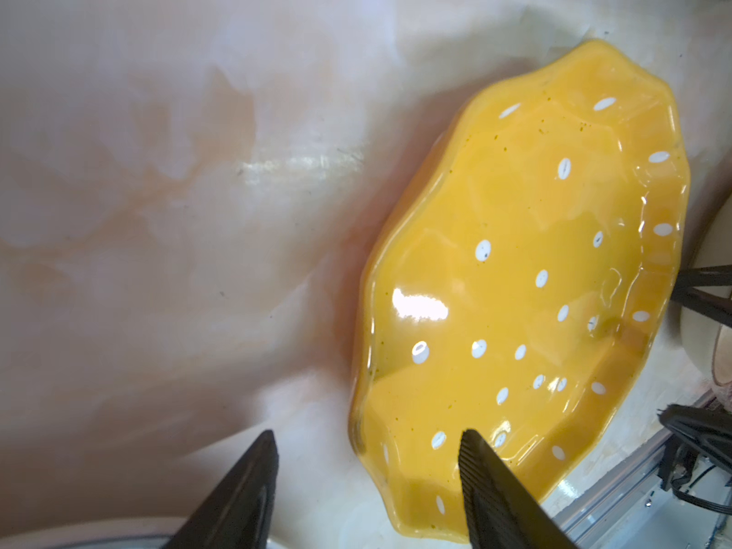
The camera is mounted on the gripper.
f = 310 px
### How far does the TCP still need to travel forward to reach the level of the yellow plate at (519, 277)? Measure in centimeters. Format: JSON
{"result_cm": 5.7}

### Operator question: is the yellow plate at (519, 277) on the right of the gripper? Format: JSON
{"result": true}

